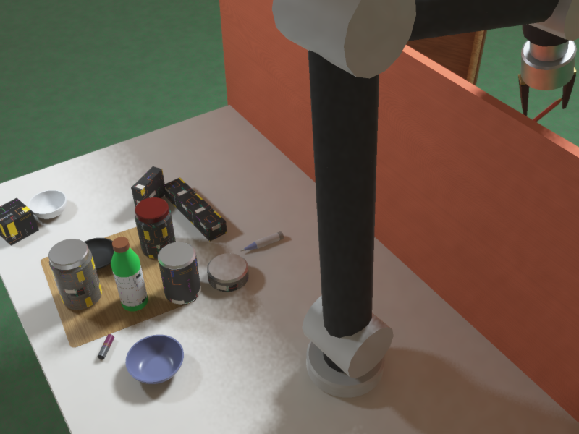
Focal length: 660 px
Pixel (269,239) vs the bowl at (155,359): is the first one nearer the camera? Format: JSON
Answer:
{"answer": false}
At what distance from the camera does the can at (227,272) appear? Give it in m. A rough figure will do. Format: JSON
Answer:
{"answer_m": 1.3}
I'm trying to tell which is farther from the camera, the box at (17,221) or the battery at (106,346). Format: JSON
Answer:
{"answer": "box"}
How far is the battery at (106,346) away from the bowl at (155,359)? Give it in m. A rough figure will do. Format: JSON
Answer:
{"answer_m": 0.1}
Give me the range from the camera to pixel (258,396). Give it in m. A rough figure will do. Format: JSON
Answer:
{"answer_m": 1.2}
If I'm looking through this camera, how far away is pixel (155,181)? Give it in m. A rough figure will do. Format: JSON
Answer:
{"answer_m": 1.5}
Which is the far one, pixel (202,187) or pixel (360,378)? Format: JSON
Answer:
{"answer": "pixel (202,187)"}
